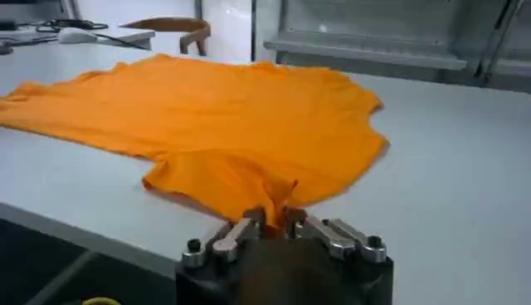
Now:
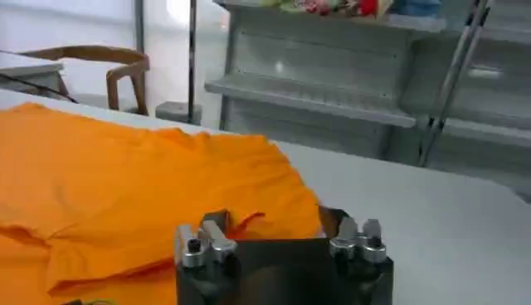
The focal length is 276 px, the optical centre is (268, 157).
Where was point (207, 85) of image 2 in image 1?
[266, 43]
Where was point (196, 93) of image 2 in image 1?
[257, 50]
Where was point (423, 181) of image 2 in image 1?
[458, 93]
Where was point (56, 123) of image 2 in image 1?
[184, 64]
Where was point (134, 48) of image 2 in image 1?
[196, 18]
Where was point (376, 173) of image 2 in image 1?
[419, 89]
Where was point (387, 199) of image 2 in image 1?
[426, 101]
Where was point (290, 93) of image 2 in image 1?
[342, 46]
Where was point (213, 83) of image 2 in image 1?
[271, 41]
